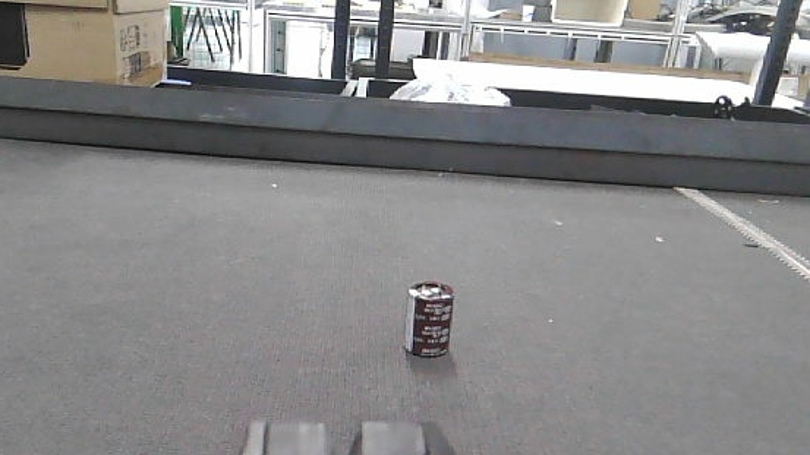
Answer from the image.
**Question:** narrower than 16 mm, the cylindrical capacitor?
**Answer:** no

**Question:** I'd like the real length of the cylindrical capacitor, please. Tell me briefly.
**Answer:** Roughly 49 mm.

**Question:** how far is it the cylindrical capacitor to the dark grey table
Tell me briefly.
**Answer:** approx 224 mm

